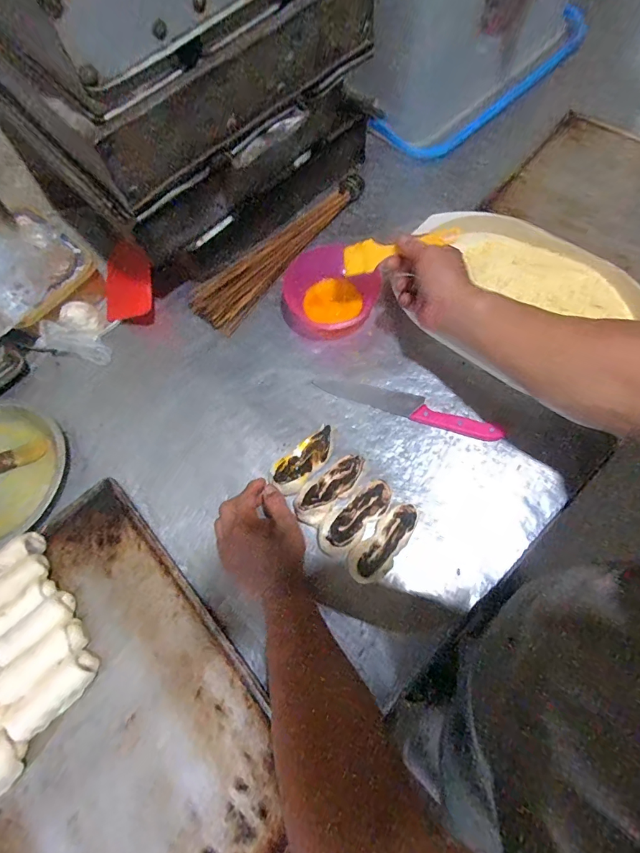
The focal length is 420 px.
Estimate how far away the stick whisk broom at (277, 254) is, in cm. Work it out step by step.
Edges: (355, 172), (211, 326)
Actual span parallel to the image plane ≈ 34.8 cm
Span in the image = sqrt((355 - 211)^2 + (326 - 172)^2) = 211 px
Depth = focal length * actual span / span in the image = 420 * 34.8 / 211 = 69.3 cm
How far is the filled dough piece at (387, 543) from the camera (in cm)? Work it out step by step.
Edges: (417, 510), (353, 578)
Actual span parallel to the image plane ≈ 11.1 cm
Span in the image = sqrt((417 - 353)^2 + (578 - 510)^2) = 93 px
Depth = focal length * actual span / span in the image = 420 * 11.1 / 93 = 50.1 cm
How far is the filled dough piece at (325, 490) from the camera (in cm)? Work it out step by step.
Edges: (360, 456), (298, 520)
Actual span parallel to the image plane ≈ 11.2 cm
Span in the image = sqrt((360 - 298)^2 + (520 - 456)^2) = 89 px
Depth = focal length * actual span / span in the image = 420 * 11.2 / 89 = 52.9 cm
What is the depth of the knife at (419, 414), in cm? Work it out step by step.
Edges: (321, 380), (503, 438)
Actual span parallel to the image plane ≈ 26.5 cm
Span in the image = sqrt((503 - 321)^2 + (438 - 380)^2) = 191 px
Depth = focal length * actual span / span in the image = 420 * 26.5 / 191 = 58.3 cm
